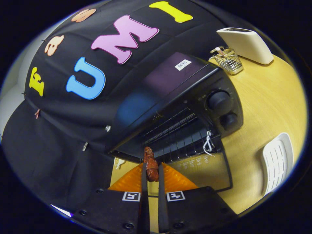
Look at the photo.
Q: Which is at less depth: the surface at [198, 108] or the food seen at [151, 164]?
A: Looks like the food seen at [151, 164].
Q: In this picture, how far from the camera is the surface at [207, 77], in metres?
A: That's 0.11 metres.
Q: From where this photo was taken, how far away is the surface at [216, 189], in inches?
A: I'd estimate 6 inches.
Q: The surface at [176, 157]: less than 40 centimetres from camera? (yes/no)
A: yes
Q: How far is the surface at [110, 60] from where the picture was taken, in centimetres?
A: Maybe 52 centimetres.
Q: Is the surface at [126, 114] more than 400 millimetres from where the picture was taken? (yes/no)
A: no
